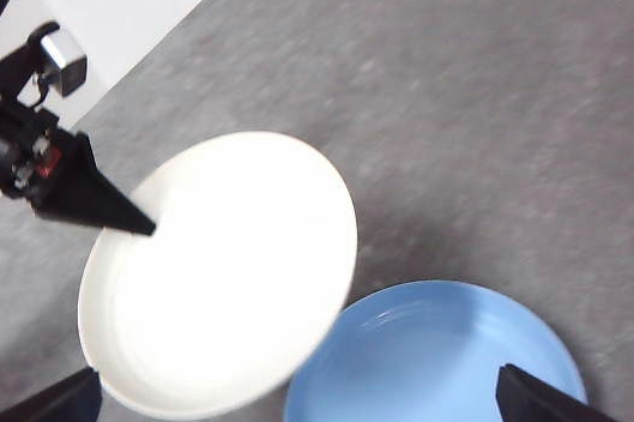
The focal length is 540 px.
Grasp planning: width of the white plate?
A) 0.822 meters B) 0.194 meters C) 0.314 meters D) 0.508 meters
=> B) 0.194 meters
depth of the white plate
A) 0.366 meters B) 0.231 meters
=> A) 0.366 meters
